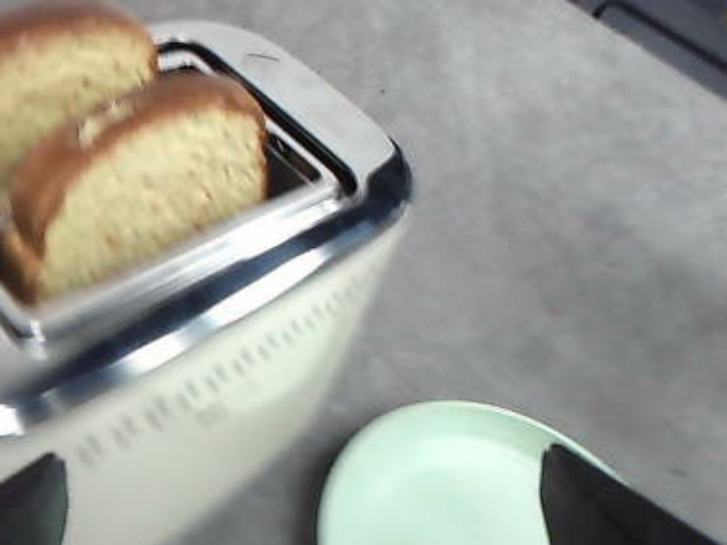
tool tip to the bread near (33, 68) along axis: 8in
claw alignment to the bread near (33, 68): left by 4in, then up by 1in
